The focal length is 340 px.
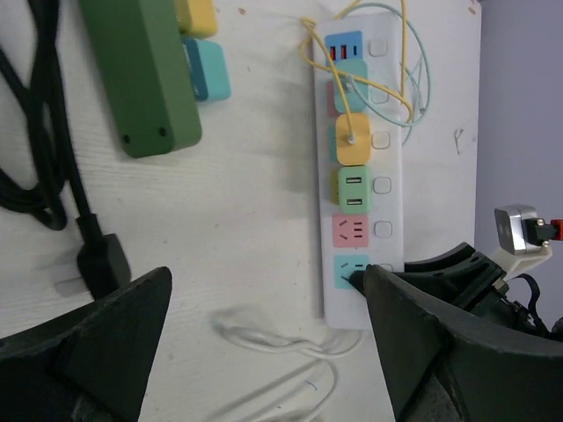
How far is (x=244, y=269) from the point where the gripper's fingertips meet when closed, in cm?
15.7

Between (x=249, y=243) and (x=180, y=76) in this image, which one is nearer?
(x=180, y=76)

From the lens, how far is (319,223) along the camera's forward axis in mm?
362

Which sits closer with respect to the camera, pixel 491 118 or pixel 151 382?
pixel 151 382

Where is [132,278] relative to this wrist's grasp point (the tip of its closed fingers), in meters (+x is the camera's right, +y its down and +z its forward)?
(-0.100, 0.021, 0.090)

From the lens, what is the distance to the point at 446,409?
0.250 ft

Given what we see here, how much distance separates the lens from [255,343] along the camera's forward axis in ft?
1.02

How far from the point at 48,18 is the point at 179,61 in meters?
0.08

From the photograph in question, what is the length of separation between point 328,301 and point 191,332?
14.6 cm

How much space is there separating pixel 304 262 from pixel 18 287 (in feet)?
0.76

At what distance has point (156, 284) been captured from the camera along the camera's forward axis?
0.425 ft

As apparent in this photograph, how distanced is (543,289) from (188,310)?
658 millimetres

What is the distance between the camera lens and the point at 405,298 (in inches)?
4.00

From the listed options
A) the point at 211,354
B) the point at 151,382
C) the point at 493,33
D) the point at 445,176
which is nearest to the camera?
the point at 151,382

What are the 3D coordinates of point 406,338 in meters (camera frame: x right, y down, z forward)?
(0.035, 0.036, 0.099)

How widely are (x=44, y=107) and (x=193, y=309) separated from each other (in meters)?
0.17

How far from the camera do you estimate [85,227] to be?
194 mm

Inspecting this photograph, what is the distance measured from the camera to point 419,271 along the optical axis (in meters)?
0.34

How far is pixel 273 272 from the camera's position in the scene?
32.3 cm

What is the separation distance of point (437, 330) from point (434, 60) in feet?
1.79

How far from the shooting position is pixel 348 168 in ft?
0.97

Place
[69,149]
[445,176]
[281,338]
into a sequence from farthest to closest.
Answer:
1. [445,176]
2. [281,338]
3. [69,149]

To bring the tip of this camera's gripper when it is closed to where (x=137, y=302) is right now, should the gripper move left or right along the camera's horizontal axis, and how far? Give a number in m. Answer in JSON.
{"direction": "left", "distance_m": 0.041}

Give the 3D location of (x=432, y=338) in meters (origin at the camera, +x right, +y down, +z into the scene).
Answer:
(0.035, 0.030, 0.082)

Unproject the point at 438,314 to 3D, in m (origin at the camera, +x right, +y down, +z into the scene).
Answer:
(0.040, 0.026, 0.089)

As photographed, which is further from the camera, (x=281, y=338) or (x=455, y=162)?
(x=455, y=162)

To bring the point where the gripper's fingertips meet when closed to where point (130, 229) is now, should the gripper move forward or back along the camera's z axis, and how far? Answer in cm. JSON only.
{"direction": "forward", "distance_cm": 8.8}
